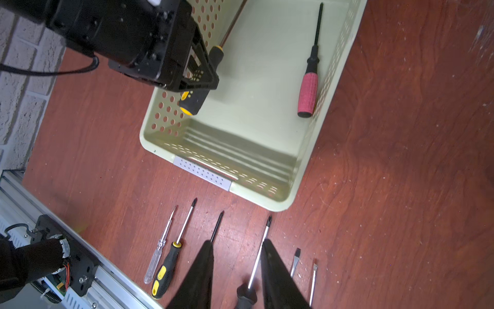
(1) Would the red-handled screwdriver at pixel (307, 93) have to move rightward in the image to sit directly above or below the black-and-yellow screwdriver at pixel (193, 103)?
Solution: no
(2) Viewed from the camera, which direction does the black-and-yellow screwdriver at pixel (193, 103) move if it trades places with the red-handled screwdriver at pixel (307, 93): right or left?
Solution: right
